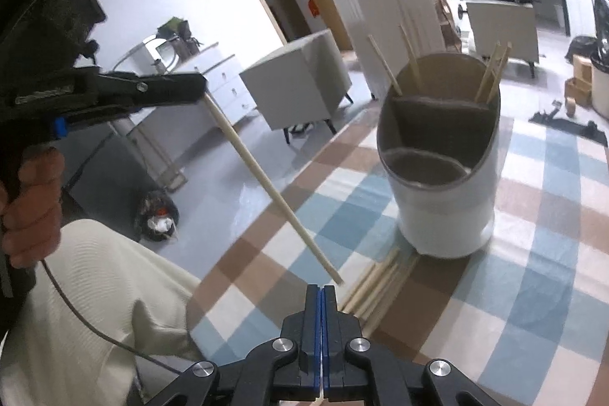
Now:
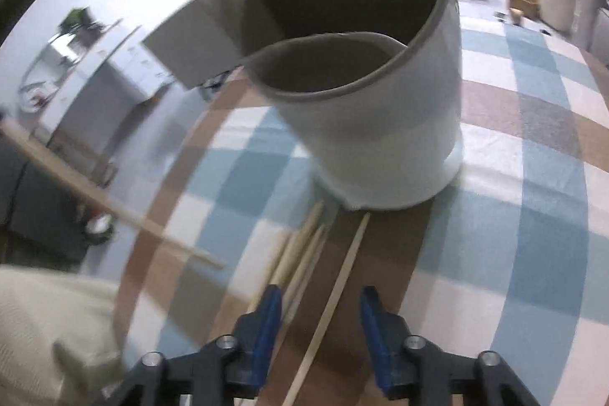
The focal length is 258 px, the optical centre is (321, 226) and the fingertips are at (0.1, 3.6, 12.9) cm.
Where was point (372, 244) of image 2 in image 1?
[426, 278]
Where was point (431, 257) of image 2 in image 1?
[462, 292]
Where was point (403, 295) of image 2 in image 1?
[441, 313]
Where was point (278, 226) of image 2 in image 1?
[367, 259]
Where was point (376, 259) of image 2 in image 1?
[427, 288]
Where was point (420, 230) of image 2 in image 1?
[458, 274]
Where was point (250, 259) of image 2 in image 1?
[342, 277]
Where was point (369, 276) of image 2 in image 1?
[421, 298]
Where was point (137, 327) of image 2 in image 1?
[215, 313]
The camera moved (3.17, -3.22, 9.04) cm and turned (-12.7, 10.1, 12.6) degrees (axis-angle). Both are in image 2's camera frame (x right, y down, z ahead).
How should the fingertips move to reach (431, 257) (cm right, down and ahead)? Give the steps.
Match in image 1: (462, 292)
Lens distortion: too large to triangulate
Depth by eye ≈ 14.0 cm
Right of the camera ≈ 6.5 cm
Down from the camera ≈ 1.8 cm
From the fingertips = (right, down, depth) - fingertips = (6.5, 1.8, 14.0) - (0.1, 3.6, 12.9) = (6.4, -1.8, 1.1) cm
Between the fingers? no
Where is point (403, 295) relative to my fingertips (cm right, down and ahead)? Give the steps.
Match in image 1: (441, 313)
Lens distortion: too large to triangulate
Depth by eye ≈ 13.9 cm
Right of the camera ≈ 4.7 cm
Down from the camera ≈ 4.0 cm
From the fingertips = (right, down, depth) - fingertips = (4.7, 4.0, 13.9) - (0.1, 3.6, 12.9) = (4.6, 0.4, 1.0) cm
Between the fingers? maybe
